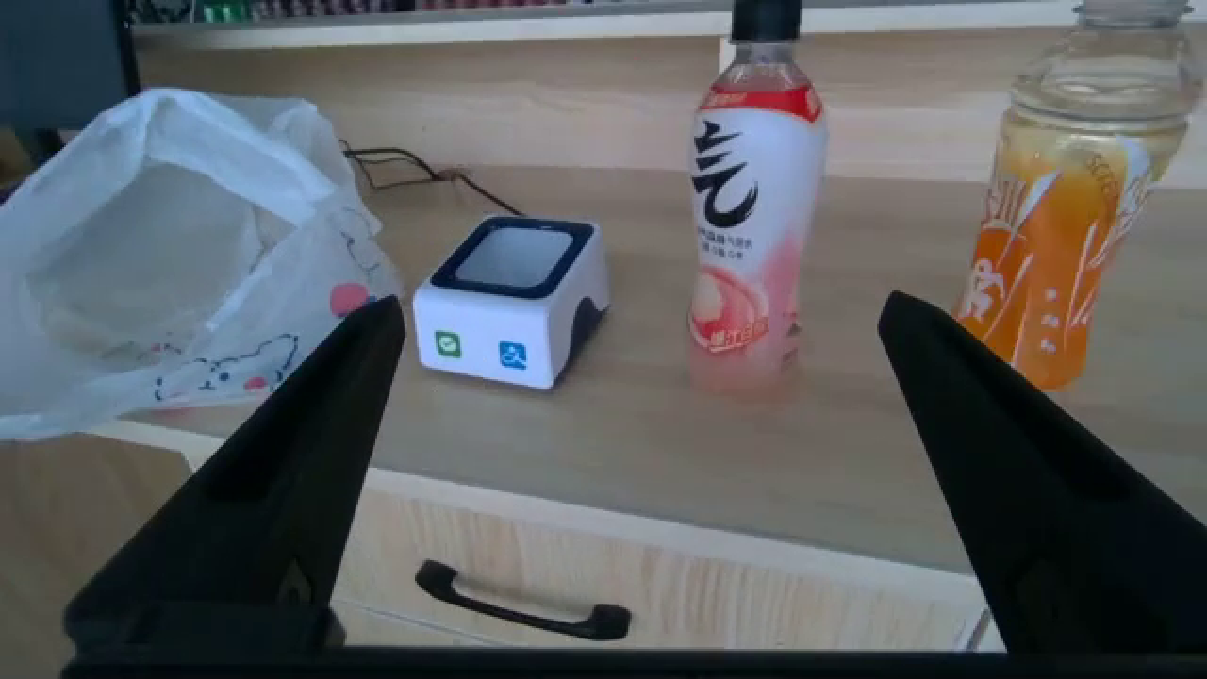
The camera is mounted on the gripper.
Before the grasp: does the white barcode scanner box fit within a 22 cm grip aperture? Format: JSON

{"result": true}

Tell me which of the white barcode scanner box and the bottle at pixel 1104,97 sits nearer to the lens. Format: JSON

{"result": "bottle"}

